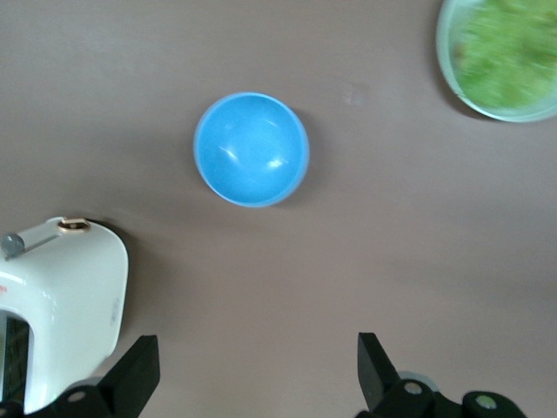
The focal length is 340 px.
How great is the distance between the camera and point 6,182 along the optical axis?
48.5 centimetres

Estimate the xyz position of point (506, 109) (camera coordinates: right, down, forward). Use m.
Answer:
(0.262, -0.120, 0.387)

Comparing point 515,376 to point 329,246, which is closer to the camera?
point 329,246

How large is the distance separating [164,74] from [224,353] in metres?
0.422

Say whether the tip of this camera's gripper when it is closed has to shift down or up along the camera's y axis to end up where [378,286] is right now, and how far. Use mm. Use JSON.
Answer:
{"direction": "down", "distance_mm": 44}

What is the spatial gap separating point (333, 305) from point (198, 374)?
25.5 centimetres

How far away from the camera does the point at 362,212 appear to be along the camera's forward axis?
463mm

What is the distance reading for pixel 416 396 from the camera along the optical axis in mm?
99

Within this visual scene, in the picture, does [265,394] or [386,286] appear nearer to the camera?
[386,286]

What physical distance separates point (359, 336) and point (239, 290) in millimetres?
381

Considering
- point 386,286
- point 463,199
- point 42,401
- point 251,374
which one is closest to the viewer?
point 42,401

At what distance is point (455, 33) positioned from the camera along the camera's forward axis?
367 millimetres

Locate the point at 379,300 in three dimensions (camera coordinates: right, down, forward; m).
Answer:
(0.144, 0.128, 0.496)

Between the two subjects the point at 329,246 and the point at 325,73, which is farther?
the point at 329,246

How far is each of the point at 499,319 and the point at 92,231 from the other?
0.599m

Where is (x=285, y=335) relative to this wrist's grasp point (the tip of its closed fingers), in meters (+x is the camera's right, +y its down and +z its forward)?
(0.018, 0.127, 0.356)

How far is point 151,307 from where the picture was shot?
0.525m

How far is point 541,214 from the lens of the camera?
0.450m

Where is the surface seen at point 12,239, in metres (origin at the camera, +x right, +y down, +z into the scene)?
(-0.291, 0.029, 0.362)

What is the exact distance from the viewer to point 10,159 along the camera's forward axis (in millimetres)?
475

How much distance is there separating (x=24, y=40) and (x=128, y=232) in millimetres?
277

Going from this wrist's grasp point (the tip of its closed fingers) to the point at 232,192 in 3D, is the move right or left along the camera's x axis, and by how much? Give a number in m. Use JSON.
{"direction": "left", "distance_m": 0.053}

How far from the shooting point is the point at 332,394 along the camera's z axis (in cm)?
54.3

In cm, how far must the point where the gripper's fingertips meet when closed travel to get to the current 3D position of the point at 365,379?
5.4

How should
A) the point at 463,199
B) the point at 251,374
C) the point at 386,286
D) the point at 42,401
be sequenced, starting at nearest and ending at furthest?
the point at 42,401
the point at 463,199
the point at 386,286
the point at 251,374

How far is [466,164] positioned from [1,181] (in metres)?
0.649

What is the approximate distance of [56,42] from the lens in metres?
0.426
